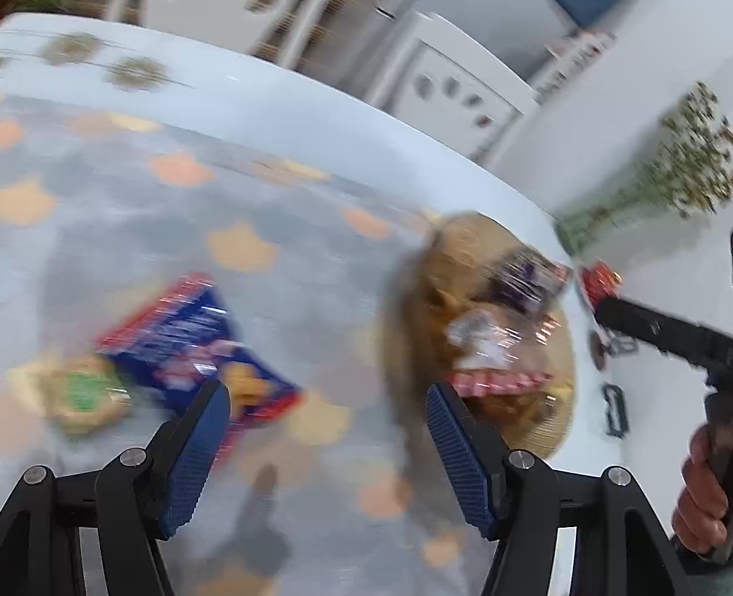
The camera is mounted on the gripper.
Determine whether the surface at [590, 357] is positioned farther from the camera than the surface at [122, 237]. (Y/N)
Y
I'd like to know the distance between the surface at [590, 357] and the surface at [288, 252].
about 65.8 centimeters
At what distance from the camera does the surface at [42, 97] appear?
about 20.6 centimeters
